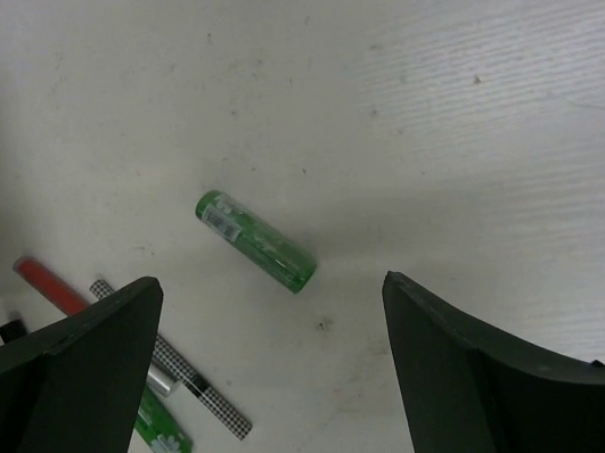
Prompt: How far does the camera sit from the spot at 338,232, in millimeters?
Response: ~223 millimeters

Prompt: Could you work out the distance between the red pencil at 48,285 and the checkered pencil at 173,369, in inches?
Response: ~3.9 inches

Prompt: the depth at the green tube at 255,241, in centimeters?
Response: ~22.8 centimeters

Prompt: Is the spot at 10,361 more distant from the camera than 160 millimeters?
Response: no

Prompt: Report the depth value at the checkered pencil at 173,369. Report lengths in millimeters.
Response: ~260 millimeters

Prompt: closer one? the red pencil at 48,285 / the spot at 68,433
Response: the spot at 68,433

